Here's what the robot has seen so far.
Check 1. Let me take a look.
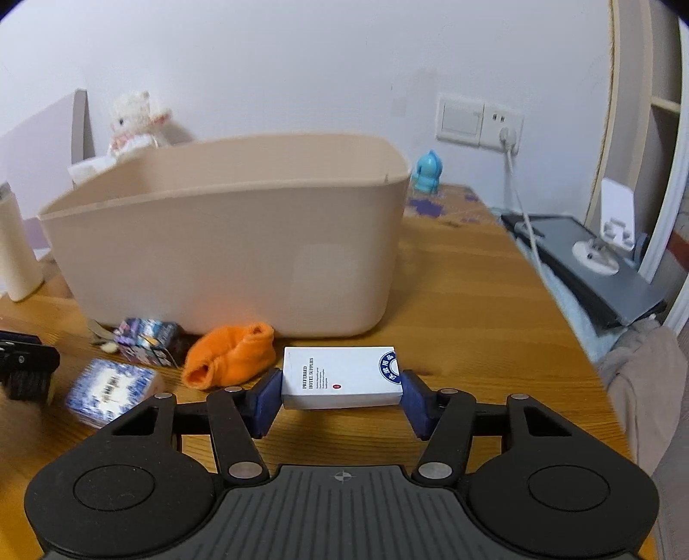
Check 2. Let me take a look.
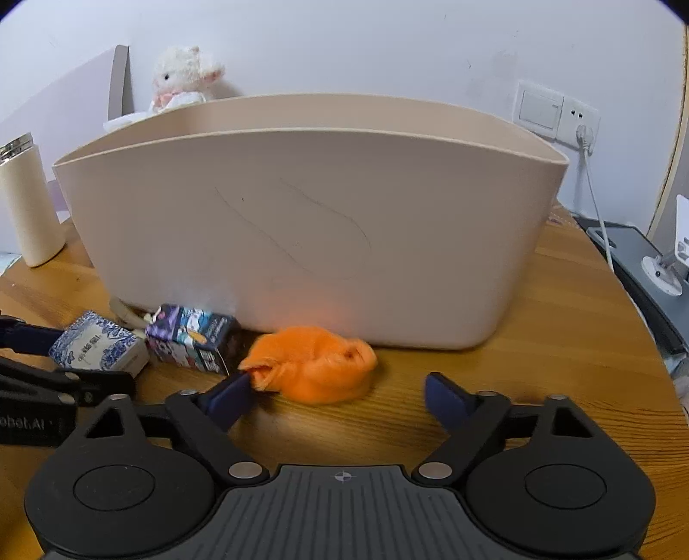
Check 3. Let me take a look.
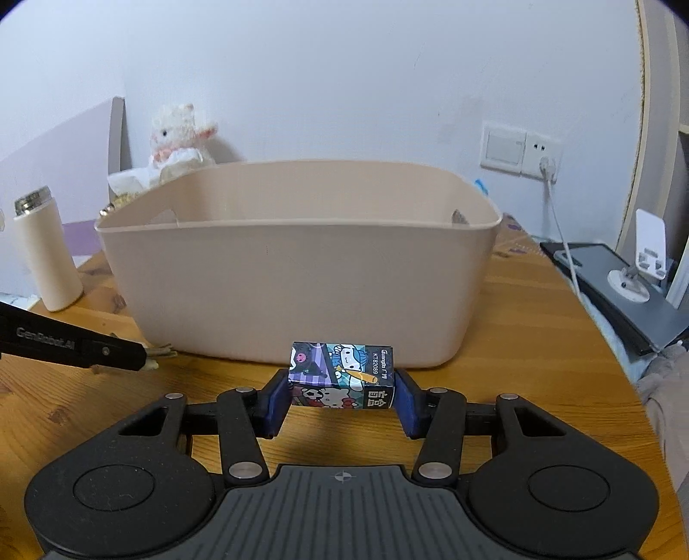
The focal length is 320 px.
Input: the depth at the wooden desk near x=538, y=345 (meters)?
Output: 0.253
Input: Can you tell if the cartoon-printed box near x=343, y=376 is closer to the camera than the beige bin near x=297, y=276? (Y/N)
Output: Y
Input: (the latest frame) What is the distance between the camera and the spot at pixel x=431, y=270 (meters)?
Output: 0.170
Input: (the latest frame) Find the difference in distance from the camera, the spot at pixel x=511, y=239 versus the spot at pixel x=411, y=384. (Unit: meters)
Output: 0.336
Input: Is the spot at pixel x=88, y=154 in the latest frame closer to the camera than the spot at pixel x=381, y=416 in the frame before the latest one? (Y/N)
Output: N
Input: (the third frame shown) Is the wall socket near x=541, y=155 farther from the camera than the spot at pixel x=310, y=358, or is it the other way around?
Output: wall socket near x=541, y=155
